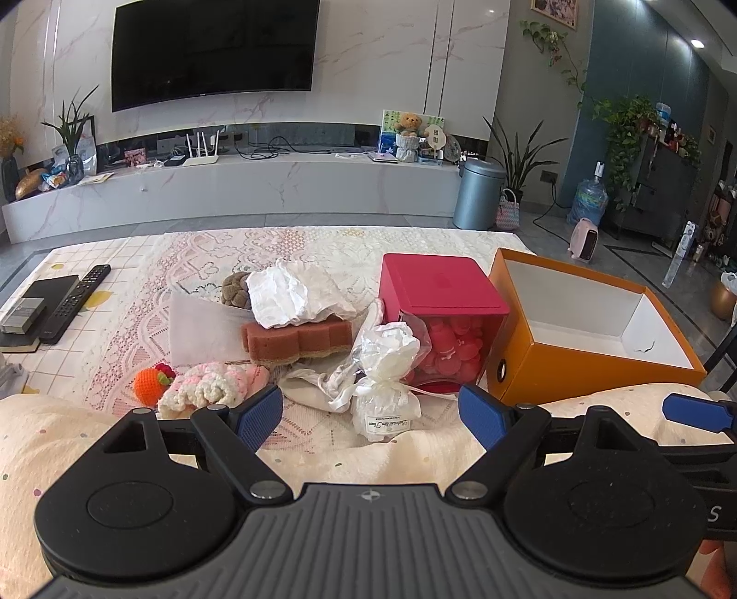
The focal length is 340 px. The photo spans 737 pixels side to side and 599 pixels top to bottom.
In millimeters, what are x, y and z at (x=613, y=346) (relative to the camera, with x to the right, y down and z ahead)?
(419, 65, 480)

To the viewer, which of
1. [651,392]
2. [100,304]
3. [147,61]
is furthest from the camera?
[147,61]

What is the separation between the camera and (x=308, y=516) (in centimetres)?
5.4

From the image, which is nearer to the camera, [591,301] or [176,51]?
[591,301]

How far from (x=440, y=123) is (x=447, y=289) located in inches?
75.14

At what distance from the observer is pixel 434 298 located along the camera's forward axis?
0.333m

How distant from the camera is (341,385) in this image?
32.8 cm

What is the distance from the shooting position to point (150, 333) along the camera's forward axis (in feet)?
1.335

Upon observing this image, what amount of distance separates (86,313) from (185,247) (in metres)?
0.247

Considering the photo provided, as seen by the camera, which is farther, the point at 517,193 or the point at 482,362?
the point at 517,193

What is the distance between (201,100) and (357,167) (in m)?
1.008

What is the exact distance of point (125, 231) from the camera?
1.563m

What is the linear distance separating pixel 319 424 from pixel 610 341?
1.634 ft

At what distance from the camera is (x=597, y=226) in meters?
2.228

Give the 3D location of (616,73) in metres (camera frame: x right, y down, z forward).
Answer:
(1.923, -1.830, 1.660)

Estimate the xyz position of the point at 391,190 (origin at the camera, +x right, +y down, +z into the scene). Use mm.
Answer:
(124, -653, 1847)

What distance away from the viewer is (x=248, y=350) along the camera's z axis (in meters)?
0.372

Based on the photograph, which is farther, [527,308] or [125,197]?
[125,197]

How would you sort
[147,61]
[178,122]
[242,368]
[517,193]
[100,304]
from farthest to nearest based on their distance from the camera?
[517,193]
[178,122]
[147,61]
[100,304]
[242,368]

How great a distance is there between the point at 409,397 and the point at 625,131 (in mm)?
2870

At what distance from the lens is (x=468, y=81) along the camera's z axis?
5.647 feet

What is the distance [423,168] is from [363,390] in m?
1.755

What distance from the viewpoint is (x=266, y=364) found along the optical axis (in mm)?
344
